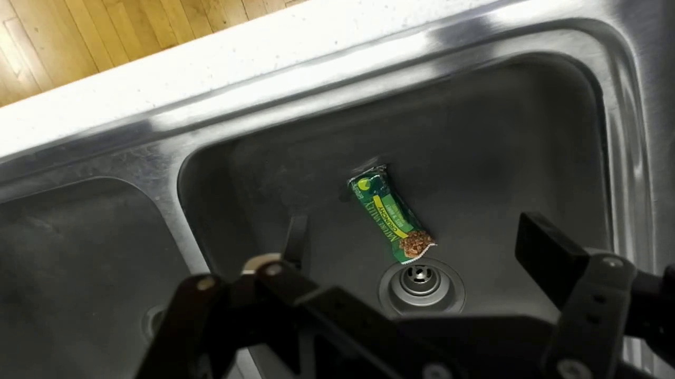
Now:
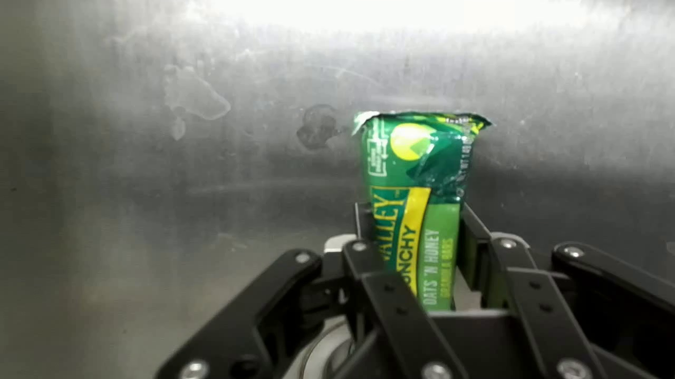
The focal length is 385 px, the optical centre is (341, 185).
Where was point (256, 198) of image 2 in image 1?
[331, 228]
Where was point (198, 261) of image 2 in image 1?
[316, 261]
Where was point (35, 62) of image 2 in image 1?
[239, 210]
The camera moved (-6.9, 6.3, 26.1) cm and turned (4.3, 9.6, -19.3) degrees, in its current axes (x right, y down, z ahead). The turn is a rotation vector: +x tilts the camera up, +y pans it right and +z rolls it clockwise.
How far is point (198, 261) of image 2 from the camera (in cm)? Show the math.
In image 1: (316, 261)
Lens distortion: small
With the camera's turn undone = (316, 261) rotated by (-4.3, -9.6, 19.3) degrees = (220, 270)
Disparity in x = 220 - 198 = 22 px
Pixels from centre = 220 - 341 = -121 px
Depth = (focal length * move right - pixels from centre * move ahead) / disparity = (385 * (-6.9) - (-121) * 26.1) / 22 = (-2656.5 - (-3158.1)) / 22 = 501.6 / 22 = 22.8 cm
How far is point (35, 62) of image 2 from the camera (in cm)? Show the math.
In image 1: (239, 210)
Lens distortion: small
With the camera's turn undone = (239, 210) rotated by (-4.3, -9.6, 19.3) degrees = (159, 192)
Disparity in y = 192 - 62 = 130 px
Pixels from centre = 192 - 185 = 7 px
Depth = (focal length * move down - pixels from centre * move ahead) / disparity = (385 * 6.3 - 7 * 26.1) / 130 = (2425.5 - 182.7) / 130 = 2242.8 / 130 = 17.3 cm
